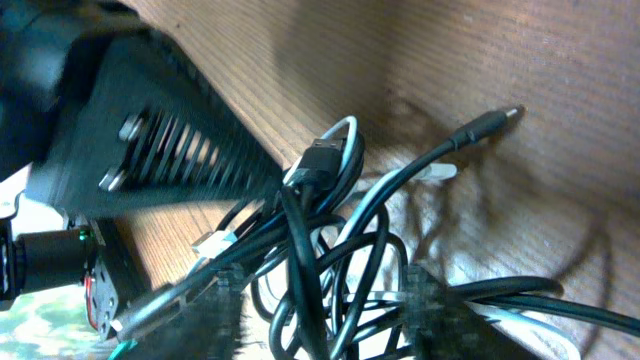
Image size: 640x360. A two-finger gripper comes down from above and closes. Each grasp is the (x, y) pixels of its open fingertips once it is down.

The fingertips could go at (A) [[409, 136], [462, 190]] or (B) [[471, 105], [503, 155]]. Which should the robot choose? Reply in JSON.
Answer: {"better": "A", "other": "misses"}

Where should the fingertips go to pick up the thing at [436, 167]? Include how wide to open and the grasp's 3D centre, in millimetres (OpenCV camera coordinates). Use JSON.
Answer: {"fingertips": [[426, 135], [455, 182]], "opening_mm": 24, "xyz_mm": [54, -9, 142]}

